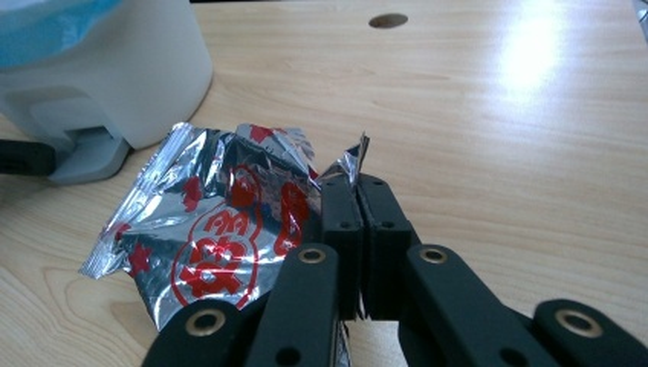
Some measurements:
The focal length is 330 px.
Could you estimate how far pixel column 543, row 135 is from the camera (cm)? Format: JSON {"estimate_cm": 23.5}
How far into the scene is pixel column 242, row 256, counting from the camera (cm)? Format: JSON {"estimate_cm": 11.6}
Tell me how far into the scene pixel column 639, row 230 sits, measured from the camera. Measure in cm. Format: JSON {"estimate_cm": 17.5}
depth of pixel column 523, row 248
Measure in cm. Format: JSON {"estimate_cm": 17.9}
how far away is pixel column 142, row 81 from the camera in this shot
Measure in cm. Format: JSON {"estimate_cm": 27.3}
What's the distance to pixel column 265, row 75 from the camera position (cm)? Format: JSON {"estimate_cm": 37.0}
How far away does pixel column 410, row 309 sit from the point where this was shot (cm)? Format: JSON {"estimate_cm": 7.5}
